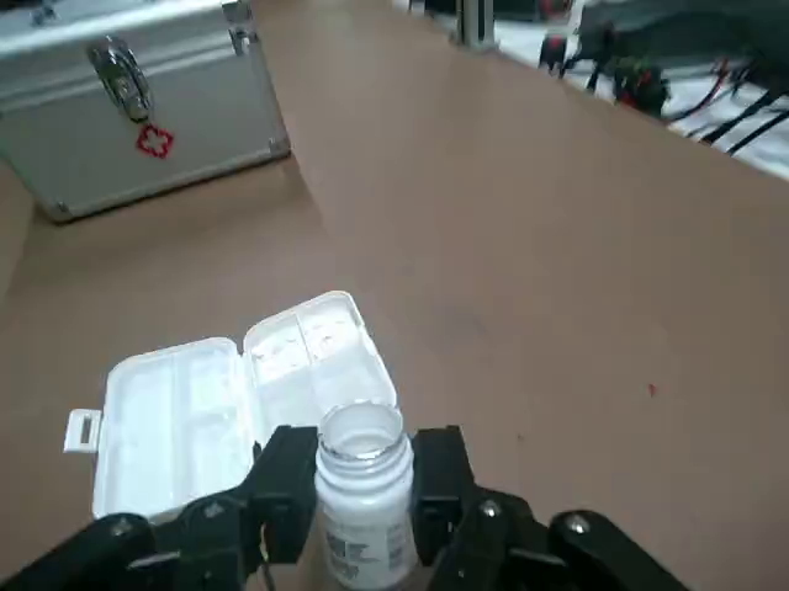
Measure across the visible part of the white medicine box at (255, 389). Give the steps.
Actual span ≈ 15.3 cm
Opposite edges: (98, 458), (371, 339)
Span in pixels = sqrt((371 - 98)^2 + (458 - 339)^2) = 298 px
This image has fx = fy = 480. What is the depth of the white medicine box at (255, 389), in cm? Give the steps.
Depth = focal length * actual span / span in pixels = 480 * 15.3 / 298 = 24.6 cm
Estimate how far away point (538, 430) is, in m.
0.249
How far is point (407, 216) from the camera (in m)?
0.407
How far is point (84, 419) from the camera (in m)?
0.248
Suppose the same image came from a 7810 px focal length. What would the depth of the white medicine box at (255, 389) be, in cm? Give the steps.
Depth = focal length * actual span / span in pixels = 7810 * 15.3 / 298 = 401.0 cm
